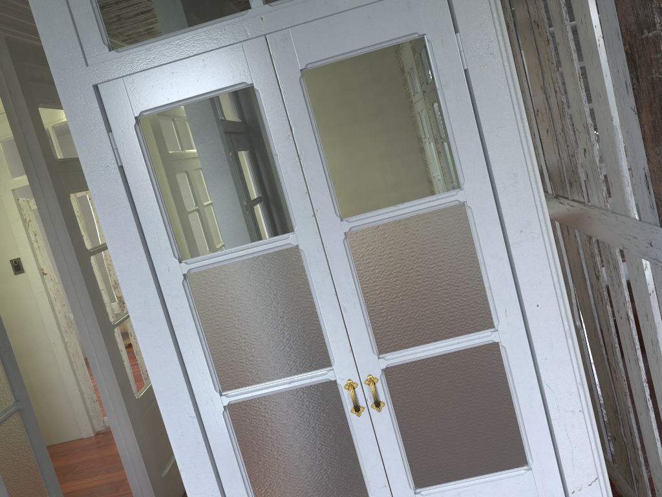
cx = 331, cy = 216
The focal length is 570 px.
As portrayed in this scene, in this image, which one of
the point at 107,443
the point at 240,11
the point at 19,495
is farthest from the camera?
the point at 107,443

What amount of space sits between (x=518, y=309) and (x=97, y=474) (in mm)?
3701

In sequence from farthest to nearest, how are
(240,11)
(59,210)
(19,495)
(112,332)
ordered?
(112,332) > (59,210) > (19,495) > (240,11)

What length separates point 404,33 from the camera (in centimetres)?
159

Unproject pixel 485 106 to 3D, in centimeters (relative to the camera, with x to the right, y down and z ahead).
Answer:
(43, -31, 159)

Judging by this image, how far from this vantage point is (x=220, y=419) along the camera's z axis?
1777 millimetres

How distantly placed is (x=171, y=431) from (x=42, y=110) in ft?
11.9

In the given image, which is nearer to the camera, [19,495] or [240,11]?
[240,11]

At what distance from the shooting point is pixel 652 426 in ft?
6.48

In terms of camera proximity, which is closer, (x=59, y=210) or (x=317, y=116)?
(x=317, y=116)

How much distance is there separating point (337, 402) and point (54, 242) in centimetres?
195

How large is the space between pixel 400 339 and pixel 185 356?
2.17 ft

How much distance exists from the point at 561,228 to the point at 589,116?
2.29 feet

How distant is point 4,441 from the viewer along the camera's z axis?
2.19 metres

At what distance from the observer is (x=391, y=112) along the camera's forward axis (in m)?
1.64

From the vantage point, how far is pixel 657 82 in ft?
4.43

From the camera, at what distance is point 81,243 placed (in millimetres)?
3062

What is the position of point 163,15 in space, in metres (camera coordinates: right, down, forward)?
(-0.48, -0.58, 1.64)

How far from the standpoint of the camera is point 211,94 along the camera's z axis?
1654 mm

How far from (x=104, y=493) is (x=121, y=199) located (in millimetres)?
3021

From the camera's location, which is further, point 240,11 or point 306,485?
point 306,485

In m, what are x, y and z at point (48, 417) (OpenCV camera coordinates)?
(-2.42, 1.72, 4.91)

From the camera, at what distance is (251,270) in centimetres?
172
